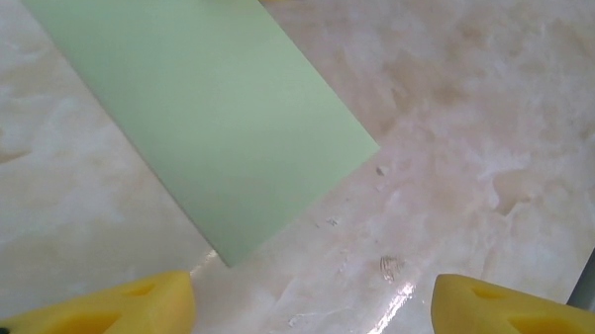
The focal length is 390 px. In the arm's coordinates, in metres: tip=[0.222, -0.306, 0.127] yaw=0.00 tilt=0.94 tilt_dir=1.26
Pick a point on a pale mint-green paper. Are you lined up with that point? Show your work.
Pale mint-green paper: pixel (228, 112)
Going straight down, the gripper lands at: (227, 306)
Gap right in the image ≈ -0.013 m
Gap up in the image ≈ 0.088 m
Image right, in the arm's axes = (cos(yaw), sin(yaw)) = (cos(0.00), sin(0.00)) = (1.000, 0.000)
Image up, in the arm's axes = (-sin(yaw), cos(yaw)) = (0.000, 1.000)
Move = gap right × image right + gap up × image up = -0.013 × (1.000, 0.000) + 0.088 × (0.000, 1.000) = (-0.013, 0.088) m
Goal = tip + move = (0.222, -0.306) + (-0.013, 0.088) = (0.209, -0.218) m
Length of the move = √((-0.013)² + 0.088²) = 0.089 m
Lined up (within 0.02 m)? 0.089 ≥ 0.02, so no
